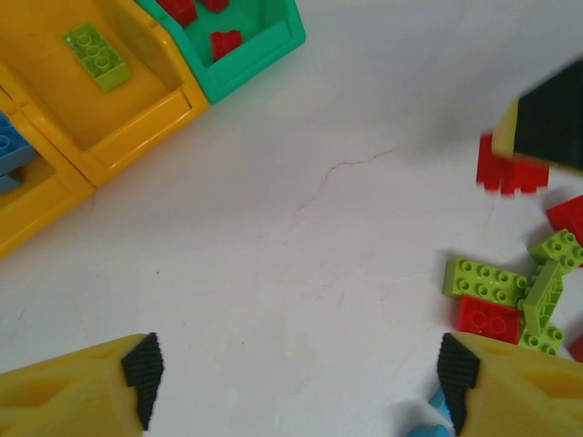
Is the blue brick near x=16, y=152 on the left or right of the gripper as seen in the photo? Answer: Left
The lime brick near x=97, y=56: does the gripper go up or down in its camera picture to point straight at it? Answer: Up
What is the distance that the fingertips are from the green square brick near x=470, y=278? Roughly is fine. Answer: 10 in
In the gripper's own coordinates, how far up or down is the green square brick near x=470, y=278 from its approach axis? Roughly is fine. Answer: Down: 4 in
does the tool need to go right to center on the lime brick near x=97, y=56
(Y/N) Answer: N
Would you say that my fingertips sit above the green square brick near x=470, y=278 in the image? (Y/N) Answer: N
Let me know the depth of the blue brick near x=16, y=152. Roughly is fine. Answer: 11 in
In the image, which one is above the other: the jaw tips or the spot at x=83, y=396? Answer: The jaw tips
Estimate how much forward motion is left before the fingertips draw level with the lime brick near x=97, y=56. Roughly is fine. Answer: 12 in
